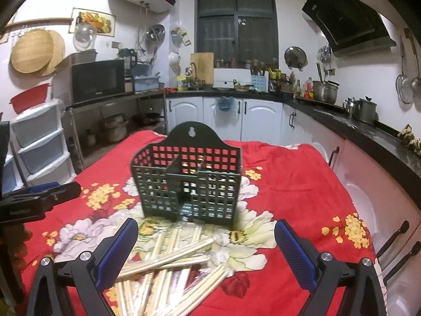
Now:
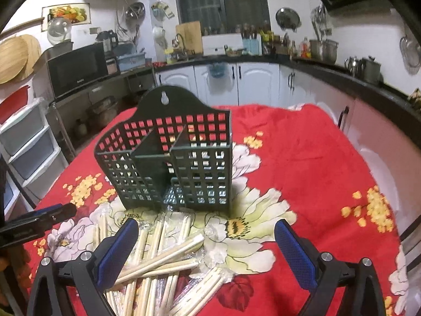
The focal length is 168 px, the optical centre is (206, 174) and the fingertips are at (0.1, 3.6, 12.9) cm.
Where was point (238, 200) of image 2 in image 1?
[239, 217]
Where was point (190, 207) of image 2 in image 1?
[202, 219]
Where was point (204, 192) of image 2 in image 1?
[215, 208]
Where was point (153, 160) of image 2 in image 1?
[178, 178]
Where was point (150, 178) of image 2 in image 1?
[174, 192]
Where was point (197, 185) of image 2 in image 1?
[211, 202]
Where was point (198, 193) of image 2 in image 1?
[210, 208]
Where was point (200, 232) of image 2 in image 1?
[210, 237]
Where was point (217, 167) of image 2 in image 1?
[228, 189]
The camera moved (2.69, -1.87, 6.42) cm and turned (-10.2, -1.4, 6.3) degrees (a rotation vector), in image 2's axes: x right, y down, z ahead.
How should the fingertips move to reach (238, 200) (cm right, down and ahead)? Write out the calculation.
In image 1: (239, 217)
Lens distortion: too large to triangulate
Estimated depth ≈ 23.4 cm
Right of the camera = (x - centre x) · depth / focal length = (238 - 206) · 23.4 / 168 = 4.5 cm
Down from the camera = (y - centre y) · depth / focal length = (200 - 174) · 23.4 / 168 = 3.6 cm
From the fingertips = (right, down, depth) - fingertips = (4.5, 3.6, 23.4) - (0.1, 3.6, 12.9) = (4.4, 0.0, 10.5) cm
Between the fingers? no
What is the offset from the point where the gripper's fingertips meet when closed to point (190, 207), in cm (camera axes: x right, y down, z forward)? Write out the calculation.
In image 1: (202, 219)
Lens distortion: small
With the camera's turn undone = (202, 219) rotated by (10.2, 1.4, -6.3) degrees = (209, 188)
Disparity in x = 209 - 190 = 19 px
Pixels from centre = 209 - 206 = 3 px
Depth = (focal length · move right - pixels from centre · move ahead) / disparity = (168 · 2.69 - 3 · 6.42) / 19 = (451.92 - 19.26) / 19 = 432.66 / 19 = 22.8 cm
Right of the camera = (x - centre x) · depth / focal length = (190 - 206) · 22.8 / 168 = -2.2 cm
Down from the camera = (y - centre y) · depth / focal length = (207 - 174) · 22.8 / 168 = 4.5 cm
From the fingertips = (right, down, depth) - fingertips = (-2.2, 4.5, 22.8) - (0.1, 3.6, 12.9) = (-2.3, 0.9, 9.9) cm
Between the fingers? no
